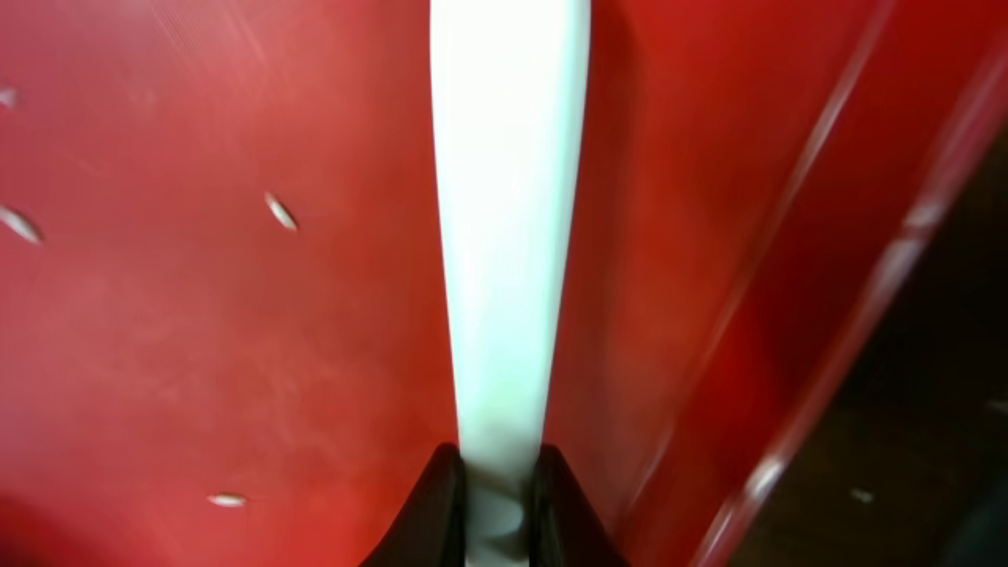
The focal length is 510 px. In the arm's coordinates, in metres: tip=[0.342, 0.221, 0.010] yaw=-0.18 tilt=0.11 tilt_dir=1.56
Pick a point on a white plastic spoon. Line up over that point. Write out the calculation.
White plastic spoon: pixel (504, 237)
Where the gripper would land: (497, 470)
Gap right in the image ≈ 0.001 m
Gap up in the image ≈ 0.044 m
Image right, in the arm's axes = (cos(yaw), sin(yaw)) = (cos(-0.18), sin(-0.18)) = (0.984, -0.179)
Image up, in the arm's axes = (-sin(yaw), cos(yaw)) = (0.179, 0.984)
Move = gap right · image right + gap up · image up = 0.001 · (0.984, -0.179) + 0.044 · (0.179, 0.984) = (0.009, 0.043) m
Target = tip + move = (0.342, 0.221) + (0.009, 0.043) = (0.351, 0.264) m
Distance to move = √(0.009² + 0.043²) = 0.044 m
Lined up already (within 0.02 m)? 0.044 ≥ 0.02, so no
